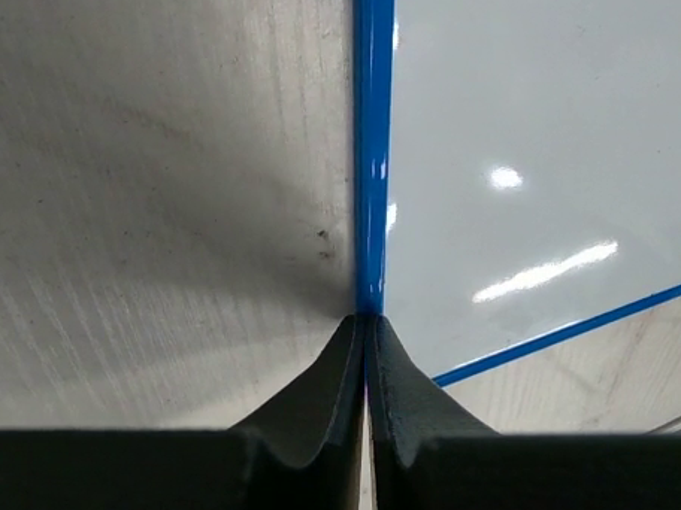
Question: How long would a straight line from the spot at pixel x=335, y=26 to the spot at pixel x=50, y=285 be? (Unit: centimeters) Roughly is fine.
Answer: approx. 7 centimetres

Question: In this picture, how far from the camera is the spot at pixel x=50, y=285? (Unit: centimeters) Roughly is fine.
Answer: approx. 12 centimetres

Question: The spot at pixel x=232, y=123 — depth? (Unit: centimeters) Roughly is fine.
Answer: approx. 11 centimetres

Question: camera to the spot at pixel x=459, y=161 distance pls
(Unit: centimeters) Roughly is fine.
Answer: approx. 14 centimetres

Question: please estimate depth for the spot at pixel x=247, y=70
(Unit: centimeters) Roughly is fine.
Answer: approx. 10 centimetres

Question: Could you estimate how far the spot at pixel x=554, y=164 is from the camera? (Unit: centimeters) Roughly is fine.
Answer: approx. 15 centimetres

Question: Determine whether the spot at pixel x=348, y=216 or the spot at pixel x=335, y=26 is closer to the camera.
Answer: the spot at pixel x=335, y=26

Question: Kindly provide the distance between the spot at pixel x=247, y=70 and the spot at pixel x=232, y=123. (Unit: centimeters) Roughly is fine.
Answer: approx. 1 centimetre

